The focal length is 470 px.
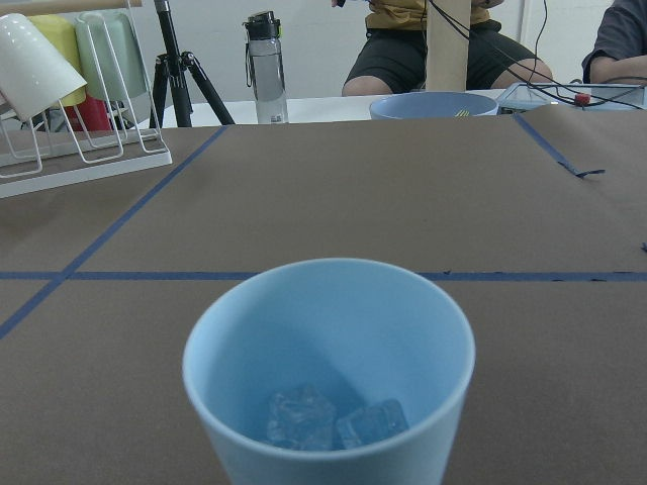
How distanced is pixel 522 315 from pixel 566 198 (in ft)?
0.583

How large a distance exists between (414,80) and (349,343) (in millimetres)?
1392

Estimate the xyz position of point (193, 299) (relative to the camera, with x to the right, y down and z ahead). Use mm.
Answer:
(-83, 35, 300)

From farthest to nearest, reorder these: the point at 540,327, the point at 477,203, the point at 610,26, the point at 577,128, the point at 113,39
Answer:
the point at 610,26, the point at 577,128, the point at 113,39, the point at 477,203, the point at 540,327

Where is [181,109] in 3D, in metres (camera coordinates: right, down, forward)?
(-0.236, -0.225, 0.779)

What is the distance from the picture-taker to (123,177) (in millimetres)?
514

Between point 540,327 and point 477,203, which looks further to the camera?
point 477,203

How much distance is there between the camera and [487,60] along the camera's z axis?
137.0cm

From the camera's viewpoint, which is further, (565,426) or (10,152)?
(10,152)

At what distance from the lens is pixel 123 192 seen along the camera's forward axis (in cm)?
47.4

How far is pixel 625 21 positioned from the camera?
126.6cm

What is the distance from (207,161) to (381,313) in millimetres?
433

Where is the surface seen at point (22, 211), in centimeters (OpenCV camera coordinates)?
(-28.9, -3.2, 44.9)

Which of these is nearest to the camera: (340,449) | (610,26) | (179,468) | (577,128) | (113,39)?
(340,449)

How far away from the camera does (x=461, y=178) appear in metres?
0.447

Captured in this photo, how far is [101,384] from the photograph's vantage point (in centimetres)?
23.8

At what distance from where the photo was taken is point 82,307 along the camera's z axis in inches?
11.77

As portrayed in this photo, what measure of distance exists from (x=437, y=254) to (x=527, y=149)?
0.255 meters

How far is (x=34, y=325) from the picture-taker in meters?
0.286

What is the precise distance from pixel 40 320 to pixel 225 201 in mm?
190

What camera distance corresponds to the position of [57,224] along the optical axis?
415mm

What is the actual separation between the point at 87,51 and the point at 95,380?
15.80 inches

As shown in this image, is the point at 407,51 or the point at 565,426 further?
the point at 407,51
